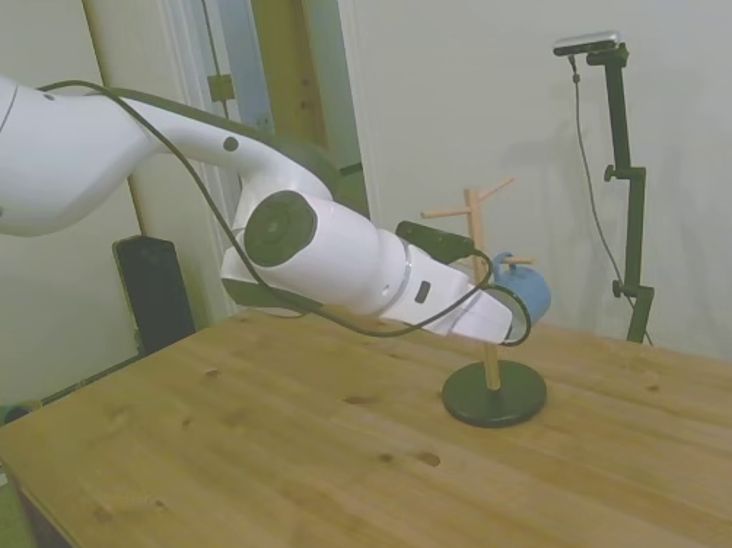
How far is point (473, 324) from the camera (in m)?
0.55
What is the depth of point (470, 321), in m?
0.55
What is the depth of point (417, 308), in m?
0.54
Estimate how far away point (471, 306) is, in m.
0.55
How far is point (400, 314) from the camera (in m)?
0.55
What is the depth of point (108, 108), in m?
0.45
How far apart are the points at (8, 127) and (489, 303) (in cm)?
41.7
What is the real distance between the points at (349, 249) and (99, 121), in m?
0.22
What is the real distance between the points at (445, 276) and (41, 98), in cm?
35.8
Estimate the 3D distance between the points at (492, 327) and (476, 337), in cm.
2.2
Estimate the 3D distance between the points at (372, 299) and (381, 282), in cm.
2.0
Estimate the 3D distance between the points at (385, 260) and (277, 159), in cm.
15.0
